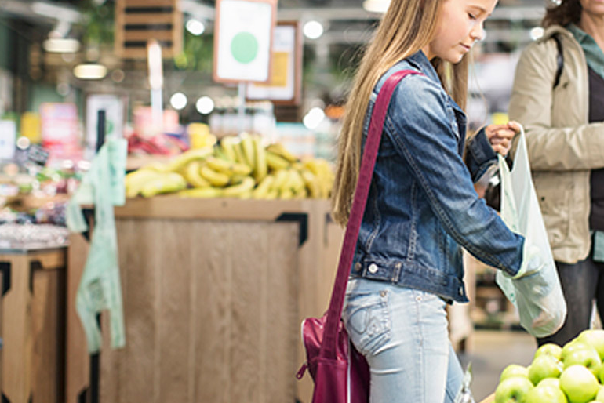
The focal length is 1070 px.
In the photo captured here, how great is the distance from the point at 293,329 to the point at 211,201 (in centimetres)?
62

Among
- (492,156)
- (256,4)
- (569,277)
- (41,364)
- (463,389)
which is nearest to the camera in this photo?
(463,389)

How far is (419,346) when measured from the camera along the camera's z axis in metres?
2.10

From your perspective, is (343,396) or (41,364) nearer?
(343,396)

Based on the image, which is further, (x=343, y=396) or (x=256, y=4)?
(x=256, y=4)

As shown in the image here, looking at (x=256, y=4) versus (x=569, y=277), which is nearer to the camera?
(x=569, y=277)

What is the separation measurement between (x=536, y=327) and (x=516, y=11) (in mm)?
13628

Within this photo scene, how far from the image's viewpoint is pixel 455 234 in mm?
2061

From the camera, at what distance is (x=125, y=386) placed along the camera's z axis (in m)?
4.47

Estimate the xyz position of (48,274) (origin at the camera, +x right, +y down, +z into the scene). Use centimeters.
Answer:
(-102, 29, 442)

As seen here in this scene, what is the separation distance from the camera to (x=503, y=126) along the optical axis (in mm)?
2378

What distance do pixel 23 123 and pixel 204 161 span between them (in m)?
13.5

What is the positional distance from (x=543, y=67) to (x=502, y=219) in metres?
1.08

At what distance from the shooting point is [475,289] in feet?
29.6

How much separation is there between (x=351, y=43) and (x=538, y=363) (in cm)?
2071

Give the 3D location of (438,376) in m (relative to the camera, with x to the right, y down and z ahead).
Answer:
(0.27, 0.35, 2.14)

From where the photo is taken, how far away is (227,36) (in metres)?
5.35

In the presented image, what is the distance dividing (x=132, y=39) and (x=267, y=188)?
739cm

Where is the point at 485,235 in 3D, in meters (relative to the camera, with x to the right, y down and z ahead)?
(0.35, 0.07, 2.04)

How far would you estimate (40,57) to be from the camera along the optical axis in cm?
2049

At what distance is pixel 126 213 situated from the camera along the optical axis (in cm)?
449

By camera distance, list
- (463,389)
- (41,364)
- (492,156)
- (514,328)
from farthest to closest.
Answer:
(514,328) → (41,364) → (492,156) → (463,389)

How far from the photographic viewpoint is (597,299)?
306 centimetres
